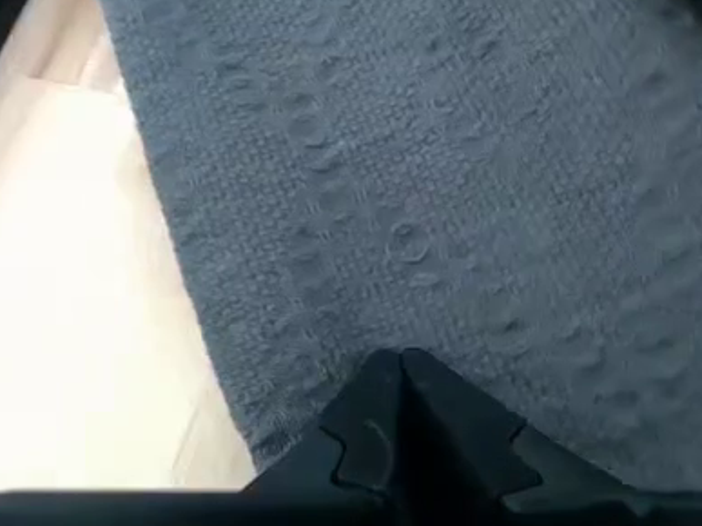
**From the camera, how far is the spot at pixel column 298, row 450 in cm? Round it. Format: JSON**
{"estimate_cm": 7}

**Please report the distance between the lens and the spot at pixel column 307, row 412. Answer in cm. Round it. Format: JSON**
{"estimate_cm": 10}

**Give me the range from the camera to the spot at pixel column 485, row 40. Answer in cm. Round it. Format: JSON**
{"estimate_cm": 13}

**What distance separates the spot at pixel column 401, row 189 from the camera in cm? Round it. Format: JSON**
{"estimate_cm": 12}

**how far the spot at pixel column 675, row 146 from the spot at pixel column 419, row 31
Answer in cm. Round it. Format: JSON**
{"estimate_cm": 6}

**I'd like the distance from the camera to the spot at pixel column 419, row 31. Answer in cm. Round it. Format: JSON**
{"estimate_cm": 13}

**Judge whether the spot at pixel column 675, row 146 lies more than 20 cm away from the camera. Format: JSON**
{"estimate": false}

